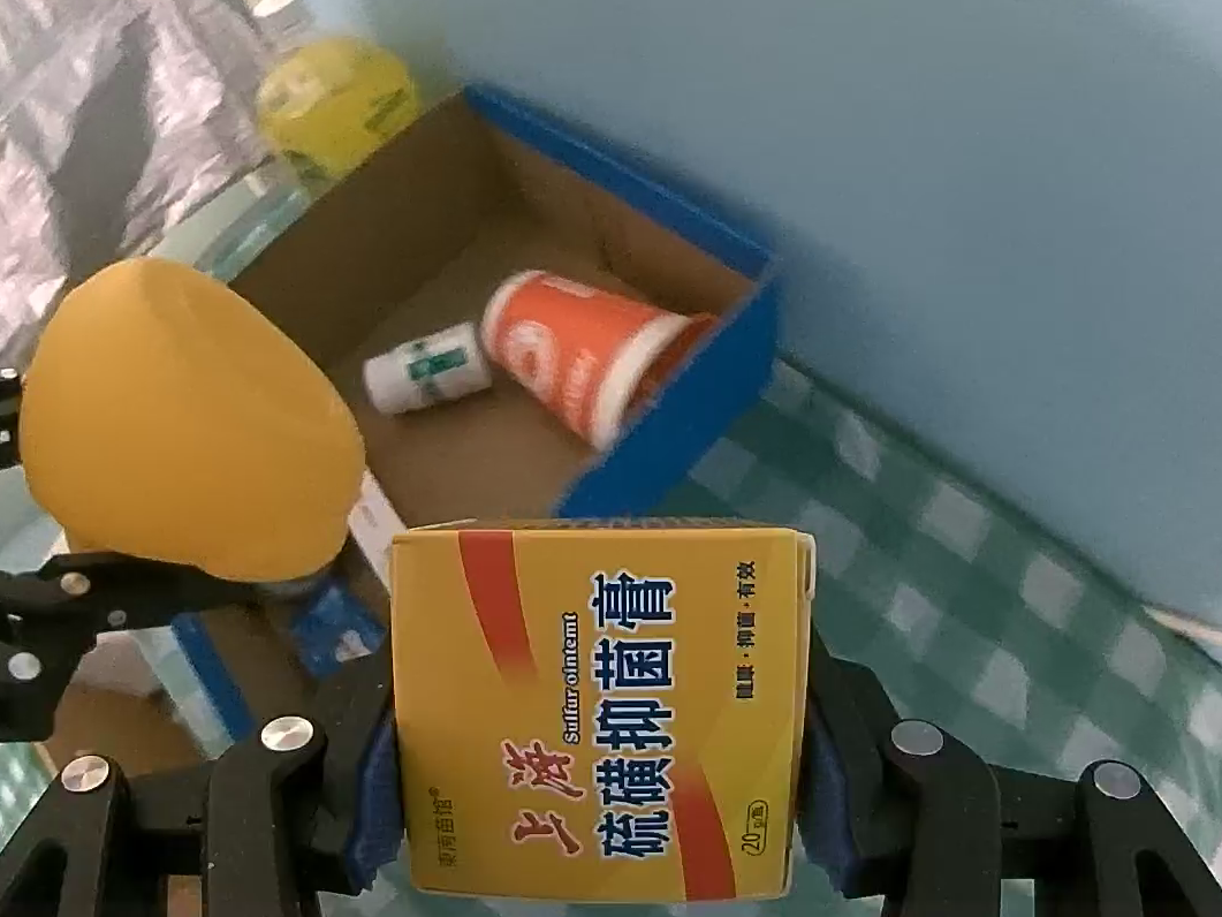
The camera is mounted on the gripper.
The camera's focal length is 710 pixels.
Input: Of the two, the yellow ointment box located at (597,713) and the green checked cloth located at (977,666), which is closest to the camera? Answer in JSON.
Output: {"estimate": "yellow ointment box"}
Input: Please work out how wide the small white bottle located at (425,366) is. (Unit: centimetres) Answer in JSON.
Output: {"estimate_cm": 4.0}
